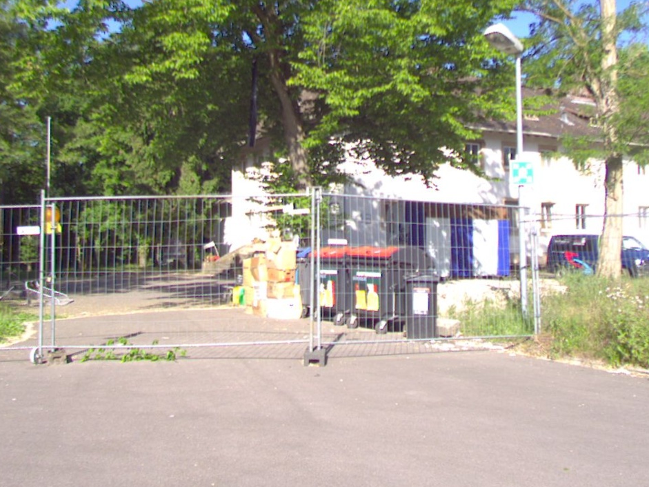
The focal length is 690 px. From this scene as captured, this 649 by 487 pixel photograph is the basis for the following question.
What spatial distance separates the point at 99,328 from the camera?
1322 centimetres

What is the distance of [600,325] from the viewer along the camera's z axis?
9.36m

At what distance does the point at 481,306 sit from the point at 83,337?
23.2ft

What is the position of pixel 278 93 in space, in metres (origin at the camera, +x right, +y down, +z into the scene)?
(-1.08, -3.44, 16.08)

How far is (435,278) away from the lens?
10630 millimetres

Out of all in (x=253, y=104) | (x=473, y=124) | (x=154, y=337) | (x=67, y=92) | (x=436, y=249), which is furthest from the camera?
(x=436, y=249)

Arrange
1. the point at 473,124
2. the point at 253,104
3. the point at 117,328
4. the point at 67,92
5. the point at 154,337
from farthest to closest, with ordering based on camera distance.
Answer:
the point at 67,92 > the point at 253,104 > the point at 473,124 > the point at 117,328 > the point at 154,337

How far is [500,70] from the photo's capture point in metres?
18.3

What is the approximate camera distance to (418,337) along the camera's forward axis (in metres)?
10.7

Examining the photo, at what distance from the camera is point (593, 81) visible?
19264 millimetres

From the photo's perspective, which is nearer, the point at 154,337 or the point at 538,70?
the point at 154,337

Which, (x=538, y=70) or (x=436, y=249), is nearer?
(x=538, y=70)

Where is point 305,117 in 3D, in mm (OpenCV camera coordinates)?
(-518, -3431, 19164)

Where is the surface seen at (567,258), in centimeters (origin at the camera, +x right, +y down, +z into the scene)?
(1007, 58, 2866)

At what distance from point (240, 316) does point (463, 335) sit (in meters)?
5.71

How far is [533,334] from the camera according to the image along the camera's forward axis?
1027 centimetres

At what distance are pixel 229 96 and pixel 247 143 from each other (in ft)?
8.94

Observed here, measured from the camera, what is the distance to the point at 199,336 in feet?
37.1

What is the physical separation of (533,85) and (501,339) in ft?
33.1

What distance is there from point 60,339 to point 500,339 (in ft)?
23.9

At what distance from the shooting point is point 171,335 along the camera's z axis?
11.5m

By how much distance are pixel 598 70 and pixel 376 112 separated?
7751mm

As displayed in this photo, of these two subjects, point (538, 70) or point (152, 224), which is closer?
point (538, 70)
